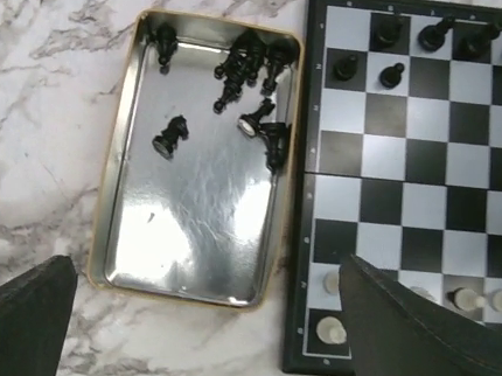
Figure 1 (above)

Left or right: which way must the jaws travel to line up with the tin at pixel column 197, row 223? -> Left
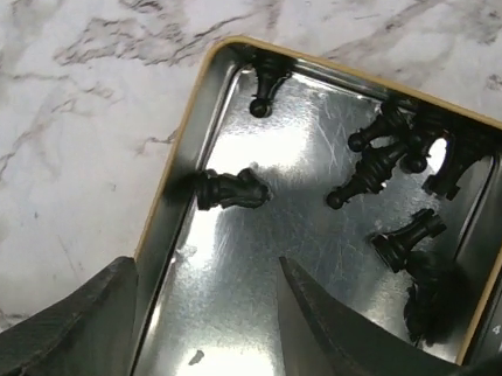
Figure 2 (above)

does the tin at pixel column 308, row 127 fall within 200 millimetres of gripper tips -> Yes
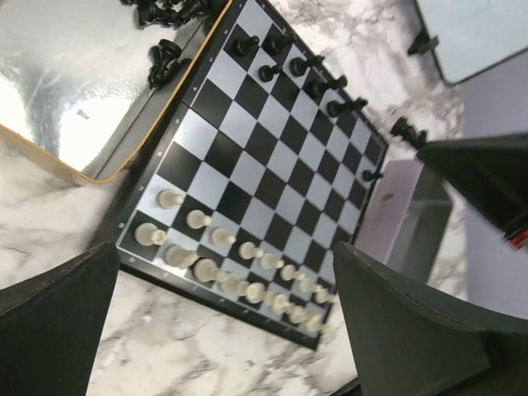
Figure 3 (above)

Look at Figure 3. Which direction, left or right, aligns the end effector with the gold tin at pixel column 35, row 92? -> Left
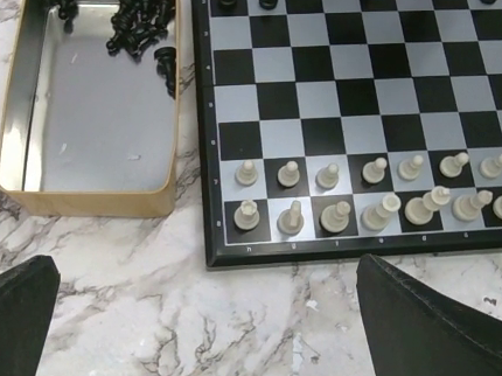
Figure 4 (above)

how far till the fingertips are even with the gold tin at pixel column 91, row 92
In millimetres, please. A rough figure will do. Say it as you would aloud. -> Two hundred forty-nine millimetres
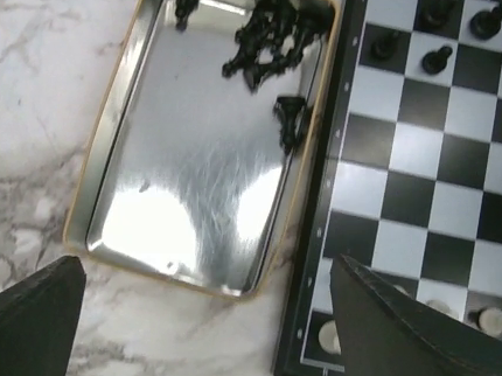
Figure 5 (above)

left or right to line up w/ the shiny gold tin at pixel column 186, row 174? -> Left
